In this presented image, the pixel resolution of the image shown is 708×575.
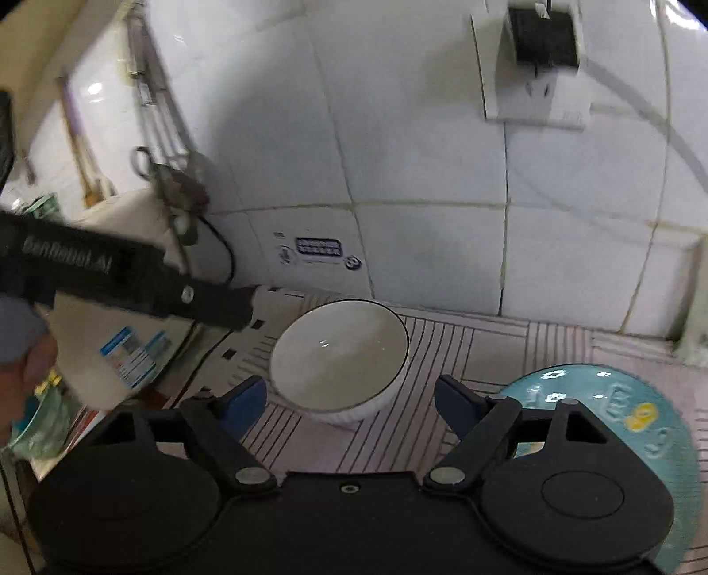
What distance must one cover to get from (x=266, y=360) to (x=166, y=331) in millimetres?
128

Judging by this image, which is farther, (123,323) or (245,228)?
(245,228)

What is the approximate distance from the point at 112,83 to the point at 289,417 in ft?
1.75

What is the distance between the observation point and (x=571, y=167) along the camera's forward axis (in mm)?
213

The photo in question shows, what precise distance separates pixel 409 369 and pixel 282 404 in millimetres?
124

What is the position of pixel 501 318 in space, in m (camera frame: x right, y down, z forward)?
(0.163, 0.014, 0.324)

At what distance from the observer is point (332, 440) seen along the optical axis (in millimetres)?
254

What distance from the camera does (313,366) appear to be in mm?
288

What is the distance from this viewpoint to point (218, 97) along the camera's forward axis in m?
0.29

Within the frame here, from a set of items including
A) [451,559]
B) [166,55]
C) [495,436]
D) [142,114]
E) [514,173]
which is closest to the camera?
[451,559]

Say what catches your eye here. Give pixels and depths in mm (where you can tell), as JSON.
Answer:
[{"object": "teal plate", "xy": [620, 411], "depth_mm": 181}, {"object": "black plug", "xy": [540, 39]}]

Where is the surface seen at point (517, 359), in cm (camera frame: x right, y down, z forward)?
(15.7, 5.1, 27.6)

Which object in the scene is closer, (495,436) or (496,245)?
(495,436)

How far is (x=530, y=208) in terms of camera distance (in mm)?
255

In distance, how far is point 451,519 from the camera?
1.77 inches

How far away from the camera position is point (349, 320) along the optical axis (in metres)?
0.30

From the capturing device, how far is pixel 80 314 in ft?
0.80

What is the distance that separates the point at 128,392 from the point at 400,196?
0.36 metres
